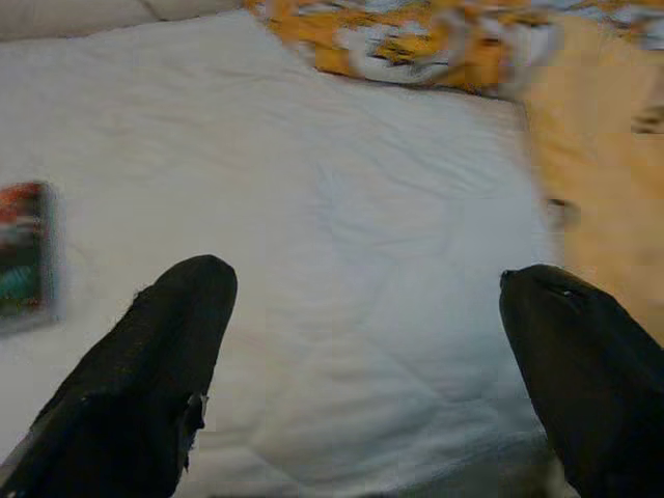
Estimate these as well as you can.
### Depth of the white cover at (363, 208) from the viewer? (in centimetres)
43.4 cm

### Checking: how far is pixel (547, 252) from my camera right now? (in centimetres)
36.8 cm

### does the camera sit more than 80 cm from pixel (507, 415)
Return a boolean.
false

